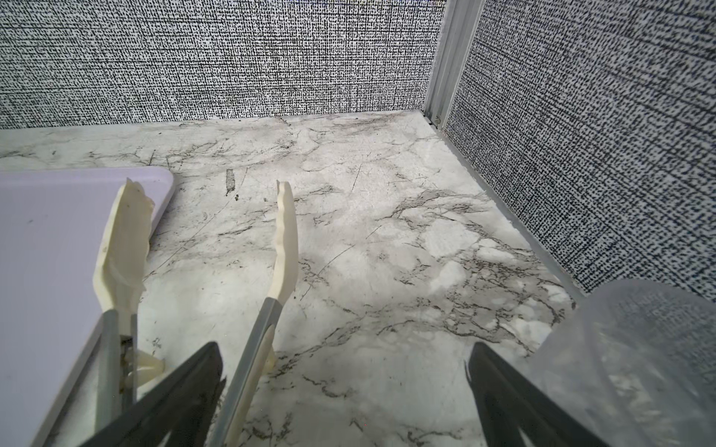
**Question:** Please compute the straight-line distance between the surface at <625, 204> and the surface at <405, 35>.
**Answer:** 34.7 cm

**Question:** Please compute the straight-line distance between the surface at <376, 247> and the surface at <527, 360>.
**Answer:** 13.0 cm

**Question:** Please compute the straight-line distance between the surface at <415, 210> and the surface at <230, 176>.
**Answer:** 21.1 cm

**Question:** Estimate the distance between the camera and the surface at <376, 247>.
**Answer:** 22.9 cm

